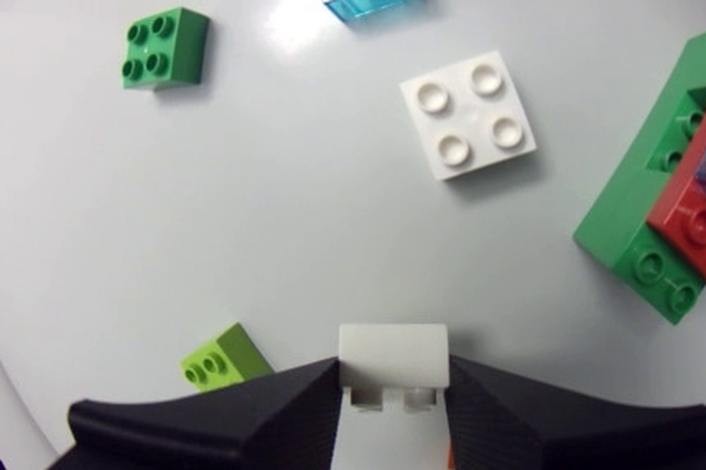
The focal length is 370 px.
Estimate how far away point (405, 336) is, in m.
0.104
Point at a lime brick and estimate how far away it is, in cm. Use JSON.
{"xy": [229, 350], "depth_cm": 14.4}
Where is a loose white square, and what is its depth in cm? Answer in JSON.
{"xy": [473, 117], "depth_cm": 9.7}
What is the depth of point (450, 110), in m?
0.097
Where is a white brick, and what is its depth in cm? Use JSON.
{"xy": [394, 350], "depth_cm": 10.3}
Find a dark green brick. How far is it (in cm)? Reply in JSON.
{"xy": [165, 46], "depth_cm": 10.7}
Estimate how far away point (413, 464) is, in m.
0.163
